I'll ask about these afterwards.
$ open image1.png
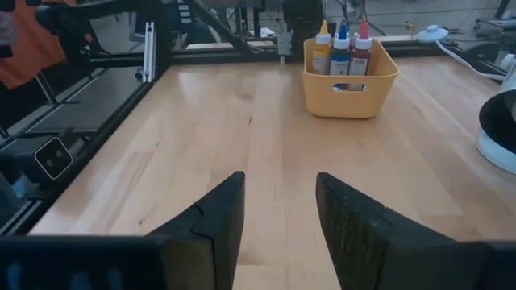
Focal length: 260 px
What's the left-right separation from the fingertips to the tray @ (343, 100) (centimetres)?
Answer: right by 12.2
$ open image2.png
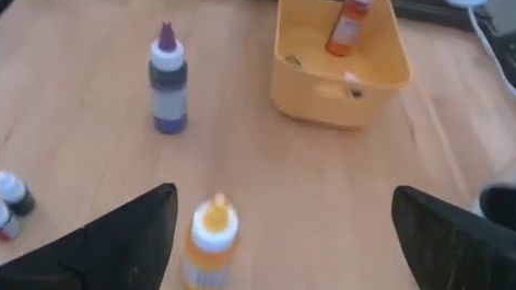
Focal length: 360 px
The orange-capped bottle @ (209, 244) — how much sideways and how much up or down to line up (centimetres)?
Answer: left by 3.3 / down by 7.0
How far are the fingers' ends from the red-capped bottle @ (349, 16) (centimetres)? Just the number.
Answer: 38.4
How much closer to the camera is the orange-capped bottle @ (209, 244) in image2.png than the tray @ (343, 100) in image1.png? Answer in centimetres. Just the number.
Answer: 20.5
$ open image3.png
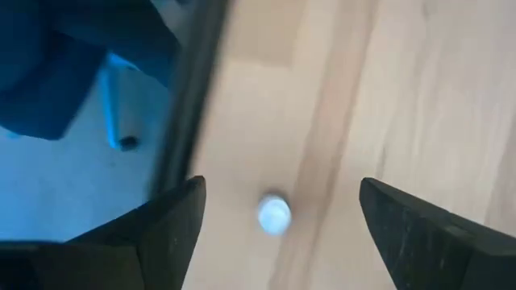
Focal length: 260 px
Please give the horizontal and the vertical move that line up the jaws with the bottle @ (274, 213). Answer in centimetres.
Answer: left by 0.0 / down by 4.0
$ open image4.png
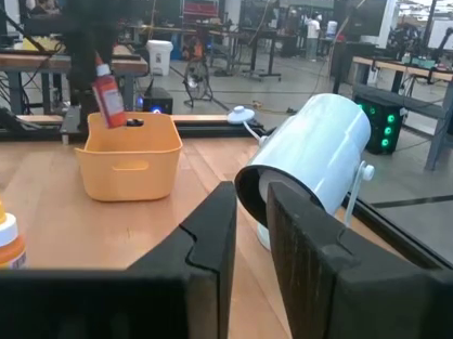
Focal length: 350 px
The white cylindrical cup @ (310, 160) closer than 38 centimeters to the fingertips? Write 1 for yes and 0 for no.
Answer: 1
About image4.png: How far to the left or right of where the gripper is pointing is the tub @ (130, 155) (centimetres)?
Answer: left by 12.5
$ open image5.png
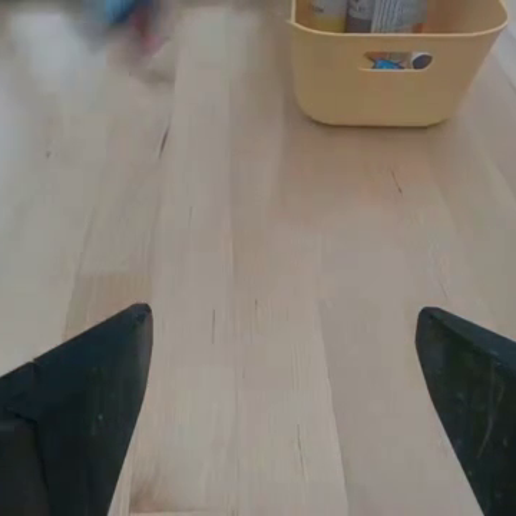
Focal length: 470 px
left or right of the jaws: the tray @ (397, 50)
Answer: right
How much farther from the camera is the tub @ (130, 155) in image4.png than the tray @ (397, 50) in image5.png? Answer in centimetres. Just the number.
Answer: 14.8
